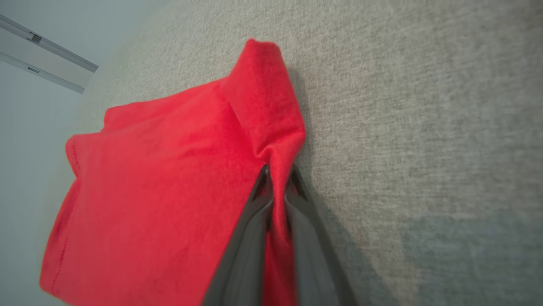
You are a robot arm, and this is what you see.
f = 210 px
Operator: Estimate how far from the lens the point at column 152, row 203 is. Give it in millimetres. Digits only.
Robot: 137
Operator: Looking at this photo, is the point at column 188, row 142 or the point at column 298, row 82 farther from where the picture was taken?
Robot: point at column 188, row 142
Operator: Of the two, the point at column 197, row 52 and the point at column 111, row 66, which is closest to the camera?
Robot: point at column 197, row 52
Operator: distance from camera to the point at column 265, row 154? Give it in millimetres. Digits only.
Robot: 96
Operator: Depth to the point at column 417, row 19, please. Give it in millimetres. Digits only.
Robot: 86
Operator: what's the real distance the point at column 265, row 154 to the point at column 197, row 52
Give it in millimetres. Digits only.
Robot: 130
